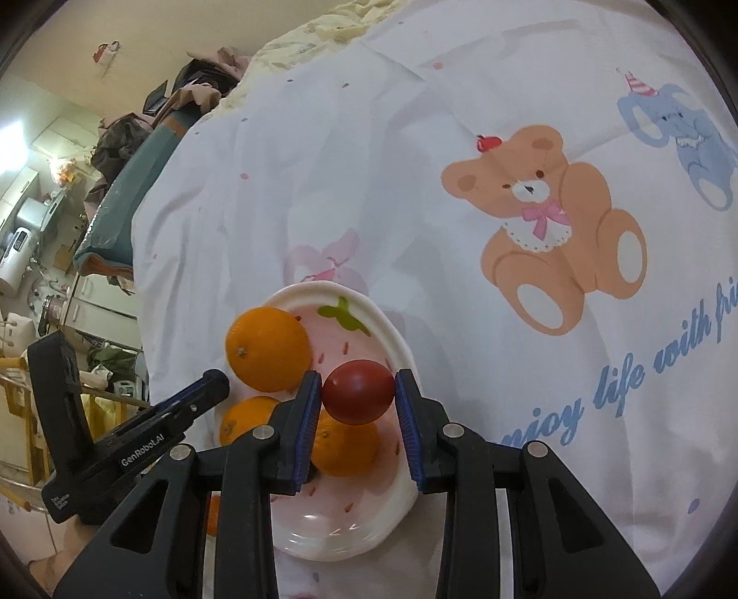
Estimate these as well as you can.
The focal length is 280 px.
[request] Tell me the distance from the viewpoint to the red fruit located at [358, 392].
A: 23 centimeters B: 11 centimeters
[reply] B: 11 centimeters
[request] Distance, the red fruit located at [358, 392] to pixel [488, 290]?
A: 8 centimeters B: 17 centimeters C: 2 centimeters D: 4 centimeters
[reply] A: 8 centimeters
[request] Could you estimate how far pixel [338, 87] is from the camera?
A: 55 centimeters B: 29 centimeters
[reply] B: 29 centimeters
